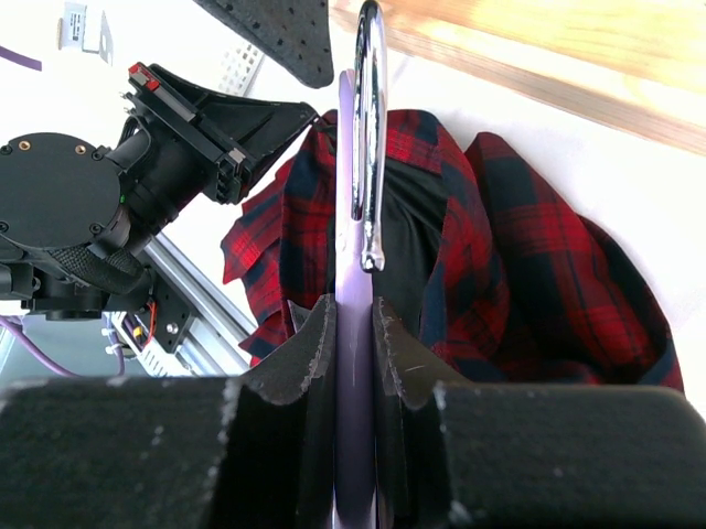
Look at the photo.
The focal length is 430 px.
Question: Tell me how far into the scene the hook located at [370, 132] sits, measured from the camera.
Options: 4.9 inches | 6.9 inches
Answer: 4.9 inches

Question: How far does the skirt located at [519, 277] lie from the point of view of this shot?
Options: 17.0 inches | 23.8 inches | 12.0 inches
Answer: 12.0 inches

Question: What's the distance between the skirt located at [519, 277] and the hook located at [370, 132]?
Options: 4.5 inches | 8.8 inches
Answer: 8.8 inches

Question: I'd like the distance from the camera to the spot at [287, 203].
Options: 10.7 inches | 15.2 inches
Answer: 15.2 inches

